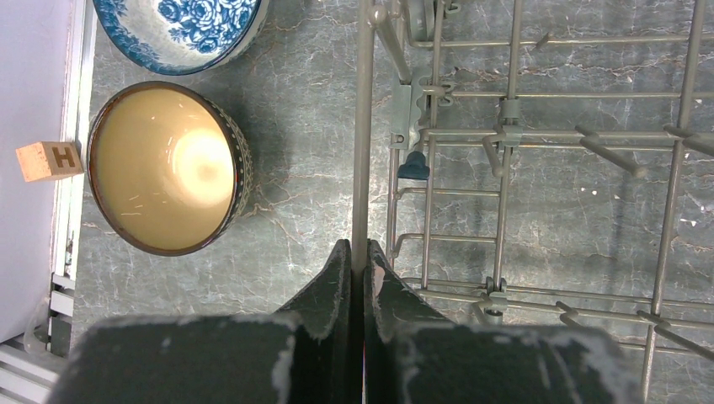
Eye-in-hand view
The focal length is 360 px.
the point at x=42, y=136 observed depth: 341mm
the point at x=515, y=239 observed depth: 250mm
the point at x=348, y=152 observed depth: 265mm
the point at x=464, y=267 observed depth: 260mm
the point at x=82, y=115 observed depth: 327mm
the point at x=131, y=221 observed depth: 250mm
